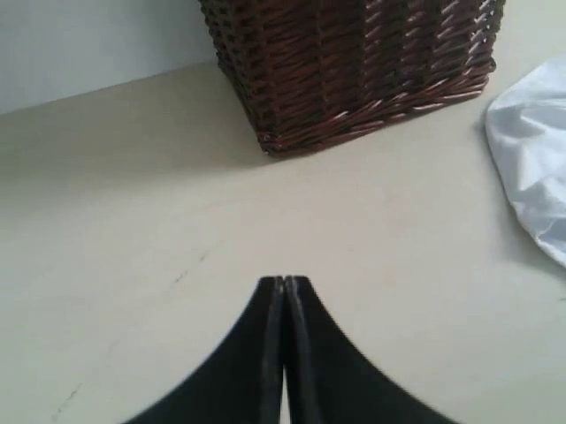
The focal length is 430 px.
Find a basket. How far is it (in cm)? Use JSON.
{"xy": [354, 63], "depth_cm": 40.5}
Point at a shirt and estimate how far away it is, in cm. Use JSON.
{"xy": [530, 158], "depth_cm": 39.1}
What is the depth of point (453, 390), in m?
0.291
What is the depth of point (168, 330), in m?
0.345
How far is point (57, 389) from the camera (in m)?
0.324
